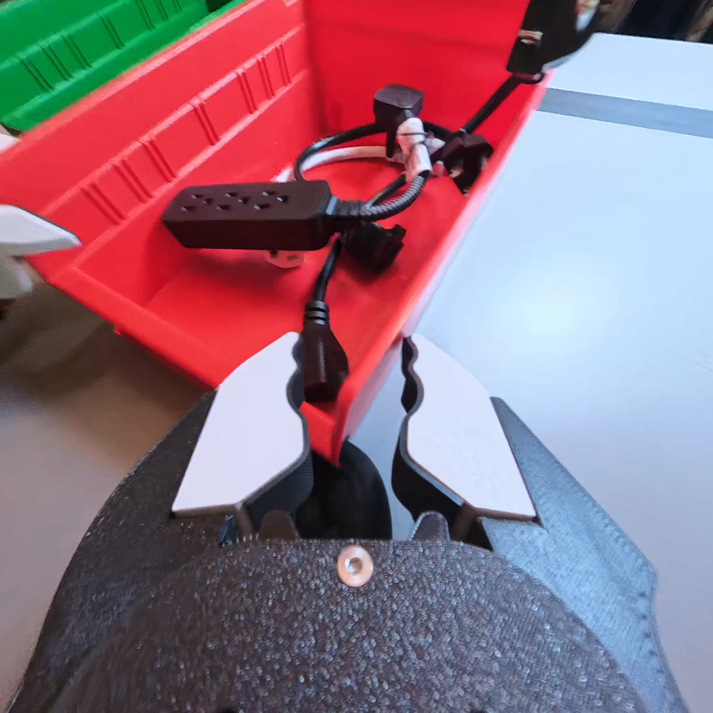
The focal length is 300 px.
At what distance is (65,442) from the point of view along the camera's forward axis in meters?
0.189

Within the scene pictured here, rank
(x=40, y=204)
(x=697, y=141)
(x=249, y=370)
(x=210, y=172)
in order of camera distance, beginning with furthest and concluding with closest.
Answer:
(x=697, y=141), (x=210, y=172), (x=40, y=204), (x=249, y=370)

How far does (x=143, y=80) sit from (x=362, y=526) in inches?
10.80

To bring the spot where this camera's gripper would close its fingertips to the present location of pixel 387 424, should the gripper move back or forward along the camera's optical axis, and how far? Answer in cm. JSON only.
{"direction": "forward", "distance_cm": 3.4}

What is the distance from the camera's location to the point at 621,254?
8.61 inches

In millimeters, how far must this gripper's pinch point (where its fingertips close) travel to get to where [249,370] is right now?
57

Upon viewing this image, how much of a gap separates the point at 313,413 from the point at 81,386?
7.44 inches

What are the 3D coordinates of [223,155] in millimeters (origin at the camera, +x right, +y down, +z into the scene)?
(-100, -152, 226)

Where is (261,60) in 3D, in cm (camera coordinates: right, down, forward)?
(-7.1, -22.2, 22.4)

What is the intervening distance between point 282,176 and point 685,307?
1.057ft

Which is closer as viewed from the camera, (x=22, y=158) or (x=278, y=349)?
(x=278, y=349)

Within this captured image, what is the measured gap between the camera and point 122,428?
190 millimetres

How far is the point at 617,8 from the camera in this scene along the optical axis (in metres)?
1.841

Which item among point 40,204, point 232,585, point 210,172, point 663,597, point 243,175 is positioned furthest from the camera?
point 243,175

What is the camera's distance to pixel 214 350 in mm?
204

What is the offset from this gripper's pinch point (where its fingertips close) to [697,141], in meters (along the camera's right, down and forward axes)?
(0.303, -0.182, 0.121)

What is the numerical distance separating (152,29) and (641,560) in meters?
0.646

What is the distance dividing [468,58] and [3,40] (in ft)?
1.381

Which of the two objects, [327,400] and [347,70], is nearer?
[327,400]

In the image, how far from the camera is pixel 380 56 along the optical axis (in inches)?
9.41

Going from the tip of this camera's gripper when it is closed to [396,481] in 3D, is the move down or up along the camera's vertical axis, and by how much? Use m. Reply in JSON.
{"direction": "down", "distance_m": 0.041}

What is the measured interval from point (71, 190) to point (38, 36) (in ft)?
0.968

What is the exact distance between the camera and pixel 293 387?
0.097 meters

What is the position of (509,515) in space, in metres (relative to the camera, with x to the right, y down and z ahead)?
(0.031, 0.032, 0.061)

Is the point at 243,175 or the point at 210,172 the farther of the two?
the point at 243,175

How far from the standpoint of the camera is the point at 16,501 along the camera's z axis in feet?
0.576

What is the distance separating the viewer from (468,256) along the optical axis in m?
0.229
